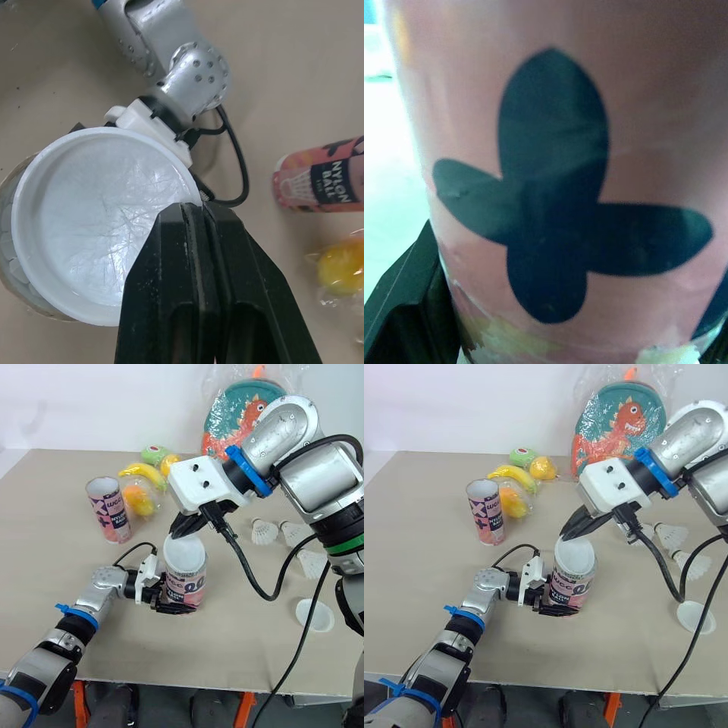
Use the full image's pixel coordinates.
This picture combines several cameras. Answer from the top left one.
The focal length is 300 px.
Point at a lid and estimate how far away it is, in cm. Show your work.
Position in the image: (94, 229)
Endpoints: (40, 293), (147, 137)
Size in the image = √((147 - 40)² + (293 - 137)²) = 189 px
Real size ≈ 6.3 cm
Distance = focal length · real size / size in the image = 300 · 6.3 / 189 = 10.0 cm
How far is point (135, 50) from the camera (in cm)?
23.4
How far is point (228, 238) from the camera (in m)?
0.069
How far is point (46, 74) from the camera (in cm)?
24.9
